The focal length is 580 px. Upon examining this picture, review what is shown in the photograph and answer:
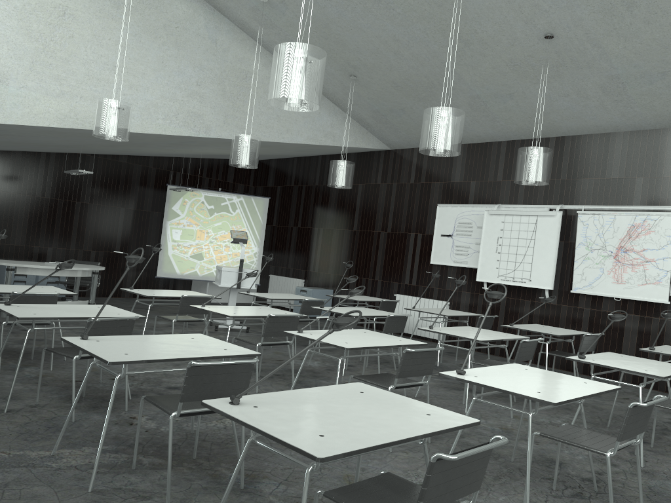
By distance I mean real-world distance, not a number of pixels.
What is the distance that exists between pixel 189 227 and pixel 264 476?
8581 mm

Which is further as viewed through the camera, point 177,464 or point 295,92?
point 295,92

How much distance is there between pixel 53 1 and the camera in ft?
21.3

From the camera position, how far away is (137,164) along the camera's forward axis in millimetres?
11399

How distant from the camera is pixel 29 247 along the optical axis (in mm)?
10143

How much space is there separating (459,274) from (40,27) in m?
6.56

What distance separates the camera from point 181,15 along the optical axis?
24.8 ft

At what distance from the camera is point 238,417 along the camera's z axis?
210 centimetres

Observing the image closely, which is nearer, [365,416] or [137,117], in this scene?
[365,416]

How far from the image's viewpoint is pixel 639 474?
10.5 feet

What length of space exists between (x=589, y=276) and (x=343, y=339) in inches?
187

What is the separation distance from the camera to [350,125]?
9.77 metres

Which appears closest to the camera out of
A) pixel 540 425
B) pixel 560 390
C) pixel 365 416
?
pixel 365 416

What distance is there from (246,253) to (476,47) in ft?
20.9

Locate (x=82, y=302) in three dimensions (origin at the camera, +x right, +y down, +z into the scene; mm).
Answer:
(-3560, 714, 8167)

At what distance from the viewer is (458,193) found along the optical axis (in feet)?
30.7

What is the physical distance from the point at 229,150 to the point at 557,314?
19.8 feet

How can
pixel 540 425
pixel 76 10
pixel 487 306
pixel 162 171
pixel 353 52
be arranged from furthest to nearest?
pixel 162 171
pixel 487 306
pixel 353 52
pixel 76 10
pixel 540 425

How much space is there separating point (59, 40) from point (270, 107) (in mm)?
2980

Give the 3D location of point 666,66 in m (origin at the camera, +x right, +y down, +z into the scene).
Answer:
(3.55, -1.98, 6.22)

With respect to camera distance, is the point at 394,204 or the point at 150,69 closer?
the point at 150,69

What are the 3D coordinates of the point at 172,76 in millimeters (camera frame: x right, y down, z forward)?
(-2108, -2251, 7492)

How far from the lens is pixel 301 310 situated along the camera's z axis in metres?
7.10
